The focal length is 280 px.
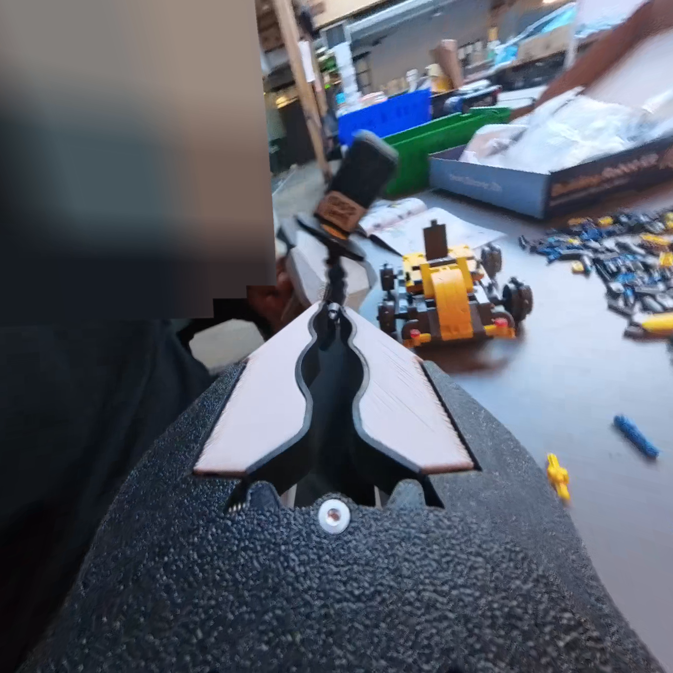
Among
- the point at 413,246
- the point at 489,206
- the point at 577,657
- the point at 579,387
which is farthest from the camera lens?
the point at 489,206

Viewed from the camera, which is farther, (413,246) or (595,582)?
(413,246)

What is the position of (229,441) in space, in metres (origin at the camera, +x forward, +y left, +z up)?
(0.069, 0.026, -0.026)

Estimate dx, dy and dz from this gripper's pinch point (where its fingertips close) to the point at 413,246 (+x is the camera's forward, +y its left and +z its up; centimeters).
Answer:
(27.9, -11.8, 12.4)

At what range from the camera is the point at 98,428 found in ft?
0.634

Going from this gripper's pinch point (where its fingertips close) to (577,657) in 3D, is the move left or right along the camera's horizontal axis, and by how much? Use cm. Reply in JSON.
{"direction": "right", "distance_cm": 3.2}

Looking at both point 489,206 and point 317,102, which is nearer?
point 489,206

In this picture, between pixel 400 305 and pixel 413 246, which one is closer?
pixel 400 305

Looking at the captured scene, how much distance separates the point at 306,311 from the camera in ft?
0.408

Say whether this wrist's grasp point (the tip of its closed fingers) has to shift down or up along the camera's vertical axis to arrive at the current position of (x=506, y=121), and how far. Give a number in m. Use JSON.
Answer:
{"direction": "up", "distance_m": 0.438}

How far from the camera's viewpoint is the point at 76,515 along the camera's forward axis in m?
0.169

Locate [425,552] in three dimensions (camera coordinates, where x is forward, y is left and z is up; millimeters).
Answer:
(47, -15, -36)

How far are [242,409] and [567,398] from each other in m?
0.214

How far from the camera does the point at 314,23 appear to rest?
15.569 ft

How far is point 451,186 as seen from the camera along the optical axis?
1.805 ft

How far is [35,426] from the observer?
166mm

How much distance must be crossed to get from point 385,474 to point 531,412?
0.169m

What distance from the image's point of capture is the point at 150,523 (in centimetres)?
5.4

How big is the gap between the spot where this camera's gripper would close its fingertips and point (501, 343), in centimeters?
16.9

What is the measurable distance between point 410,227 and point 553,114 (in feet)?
0.915

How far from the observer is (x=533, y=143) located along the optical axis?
46.3 centimetres

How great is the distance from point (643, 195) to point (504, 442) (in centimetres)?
51.1

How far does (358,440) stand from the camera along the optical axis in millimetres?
73

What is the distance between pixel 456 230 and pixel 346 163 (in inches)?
10.30

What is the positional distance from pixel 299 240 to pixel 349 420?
0.144 metres

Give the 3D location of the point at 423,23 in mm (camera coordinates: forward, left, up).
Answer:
(4769, -1465, 5290)

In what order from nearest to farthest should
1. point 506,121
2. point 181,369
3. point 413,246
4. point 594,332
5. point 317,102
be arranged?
point 594,332, point 181,369, point 413,246, point 506,121, point 317,102
